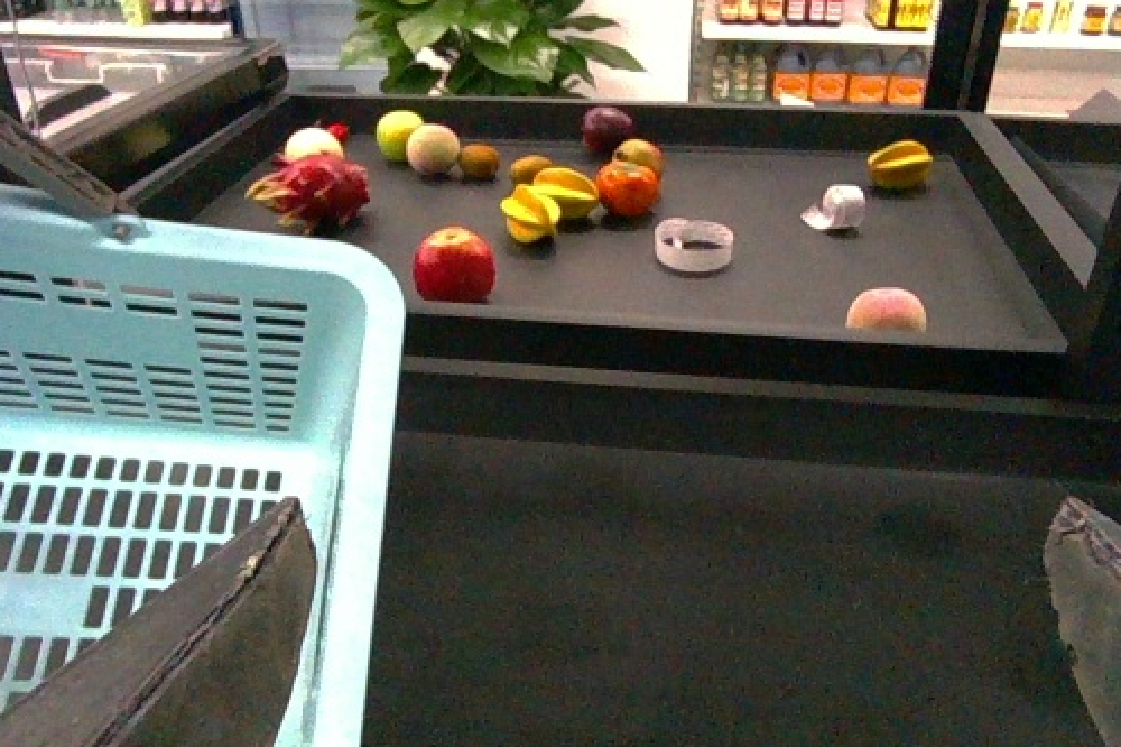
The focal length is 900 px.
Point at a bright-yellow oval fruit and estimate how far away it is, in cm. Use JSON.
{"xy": [561, 189], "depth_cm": 124.3}
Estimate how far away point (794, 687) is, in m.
0.616
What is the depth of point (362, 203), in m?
1.262
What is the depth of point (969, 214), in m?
1.300
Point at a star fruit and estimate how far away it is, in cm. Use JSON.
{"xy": [902, 164], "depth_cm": 136.2}
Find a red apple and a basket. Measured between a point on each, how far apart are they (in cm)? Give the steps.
Red apple: pixel (451, 263), depth ≈ 102.7 cm
Basket: pixel (93, 445), depth ≈ 50.2 cm
Difference across the image ≈ 18.4 cm
Depth difference = 102.7 − 50.2 = 52.5 cm
Total distance = √(difference across the image² + depth difference²) = √(18.4² + 52.5²) = 55.6 cm
